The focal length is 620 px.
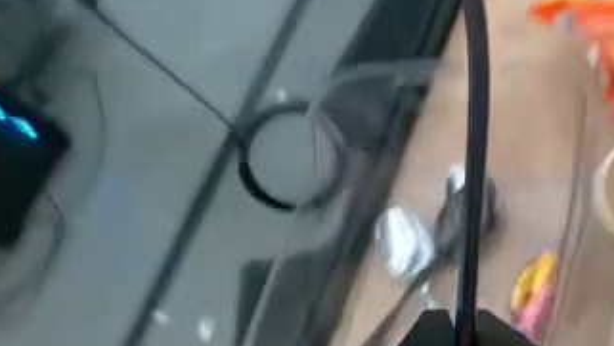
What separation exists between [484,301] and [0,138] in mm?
2242

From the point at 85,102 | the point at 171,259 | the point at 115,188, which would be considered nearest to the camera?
the point at 171,259

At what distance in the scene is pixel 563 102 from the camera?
415 millimetres

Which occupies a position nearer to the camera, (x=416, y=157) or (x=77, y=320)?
(x=416, y=157)

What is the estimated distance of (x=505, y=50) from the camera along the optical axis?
46.4cm

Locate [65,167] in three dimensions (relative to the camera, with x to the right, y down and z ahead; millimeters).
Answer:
(-853, -15, 2368)

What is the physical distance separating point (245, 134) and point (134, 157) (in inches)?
18.86

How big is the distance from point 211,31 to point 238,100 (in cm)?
40.3

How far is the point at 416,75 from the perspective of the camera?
48.3 centimetres

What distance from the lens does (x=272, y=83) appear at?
6.409 feet

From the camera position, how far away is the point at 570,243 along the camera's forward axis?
362 millimetres

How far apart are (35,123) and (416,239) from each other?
221.8cm

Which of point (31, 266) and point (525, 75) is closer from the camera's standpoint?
point (525, 75)

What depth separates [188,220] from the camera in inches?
74.03

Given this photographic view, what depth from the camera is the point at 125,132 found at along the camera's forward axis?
2.279 m

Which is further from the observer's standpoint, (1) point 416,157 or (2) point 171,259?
(2) point 171,259

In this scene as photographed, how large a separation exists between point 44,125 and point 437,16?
7.101 ft

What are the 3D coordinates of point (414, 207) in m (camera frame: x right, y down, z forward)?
(0.077, 0.025, 0.436)

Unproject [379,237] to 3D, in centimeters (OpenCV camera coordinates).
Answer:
(5.2, 4.6, 43.6)

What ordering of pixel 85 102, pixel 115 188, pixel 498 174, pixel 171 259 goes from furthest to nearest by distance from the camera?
pixel 85 102
pixel 115 188
pixel 171 259
pixel 498 174

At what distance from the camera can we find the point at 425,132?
0.467 m

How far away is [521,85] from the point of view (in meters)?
0.441

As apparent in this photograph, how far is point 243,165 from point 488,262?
4.855 ft
